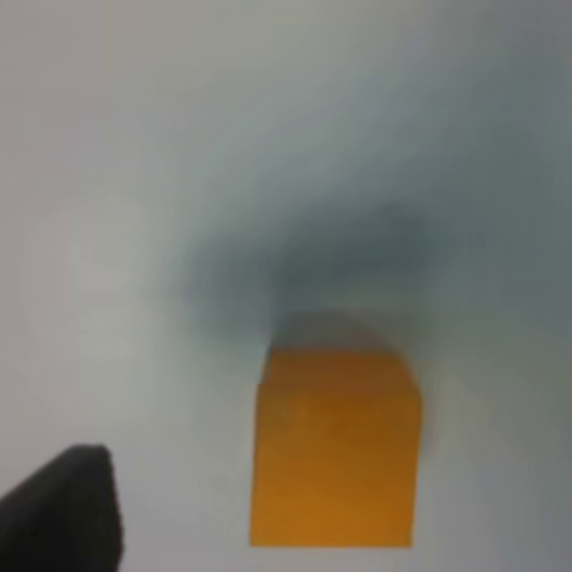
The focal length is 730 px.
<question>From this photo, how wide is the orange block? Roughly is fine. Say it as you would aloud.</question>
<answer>four centimetres</answer>
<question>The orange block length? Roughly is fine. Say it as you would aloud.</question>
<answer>five centimetres</answer>
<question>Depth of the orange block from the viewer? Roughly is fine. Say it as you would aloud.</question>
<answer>seventeen centimetres</answer>
